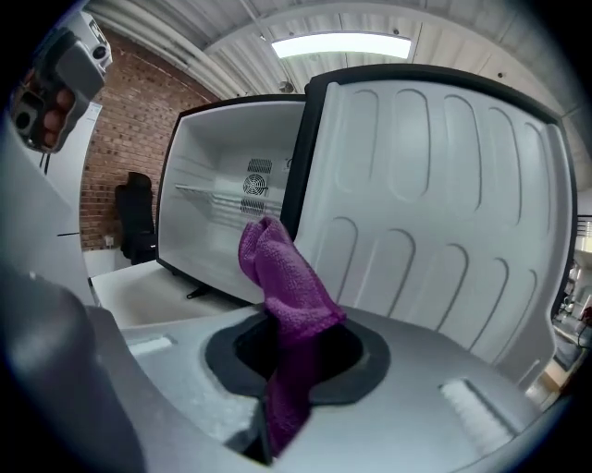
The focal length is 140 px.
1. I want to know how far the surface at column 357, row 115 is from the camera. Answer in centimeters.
12.2 centimeters
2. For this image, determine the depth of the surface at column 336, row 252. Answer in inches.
5.5 inches
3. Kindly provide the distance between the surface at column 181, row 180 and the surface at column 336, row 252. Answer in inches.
17.6 inches
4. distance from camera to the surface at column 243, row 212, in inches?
18.5 inches
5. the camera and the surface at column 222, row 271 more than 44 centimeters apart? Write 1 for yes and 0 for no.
0
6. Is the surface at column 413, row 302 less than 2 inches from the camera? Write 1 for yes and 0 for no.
0
